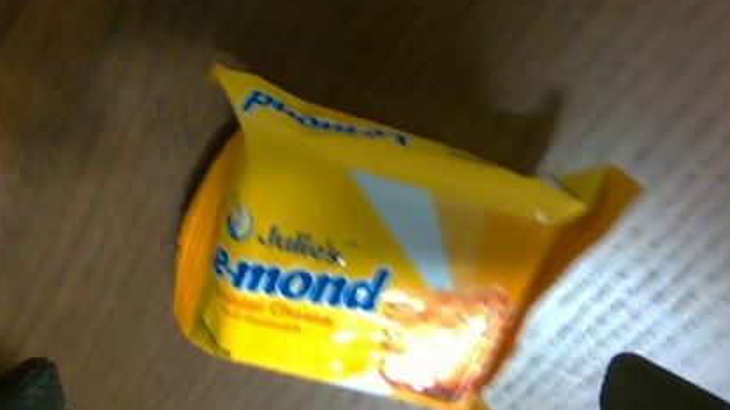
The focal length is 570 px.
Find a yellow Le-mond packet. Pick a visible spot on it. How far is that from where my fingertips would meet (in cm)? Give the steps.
Where the fingertips would meet: at (322, 402), depth ≈ 9.5 cm
Yellow Le-mond packet: at (373, 250), depth ≈ 9.8 cm
Forward = object depth - fingertip depth = 9.8 - 9.5 = 0.3 cm
Right of the fingertips ≈ 0.9 cm
Down from the fingertips ≈ -2.5 cm
Total distance = √(forward² + right² + down²) = √(0.3² + 0.9² + (-2.5)²) = 2.7 cm
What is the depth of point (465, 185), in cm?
9.6
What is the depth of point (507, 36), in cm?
10.7
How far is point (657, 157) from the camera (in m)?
0.111
